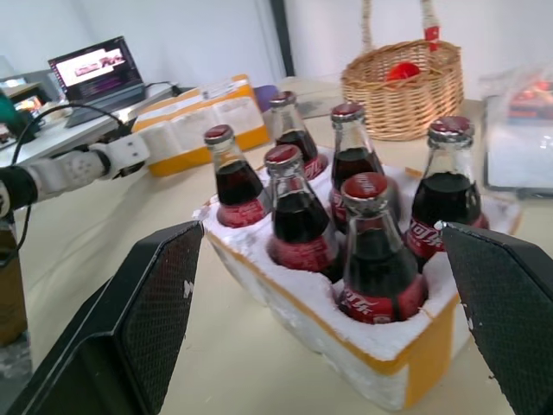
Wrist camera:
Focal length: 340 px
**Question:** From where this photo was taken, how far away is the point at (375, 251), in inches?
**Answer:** 7.4 inches

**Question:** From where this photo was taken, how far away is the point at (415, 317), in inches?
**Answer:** 7.7 inches

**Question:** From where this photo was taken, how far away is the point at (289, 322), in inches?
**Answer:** 11.4 inches

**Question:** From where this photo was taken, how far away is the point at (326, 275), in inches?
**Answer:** 10.5 inches

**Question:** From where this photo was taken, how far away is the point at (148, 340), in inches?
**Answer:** 2.6 inches

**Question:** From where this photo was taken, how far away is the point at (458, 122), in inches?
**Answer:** 8.1 inches

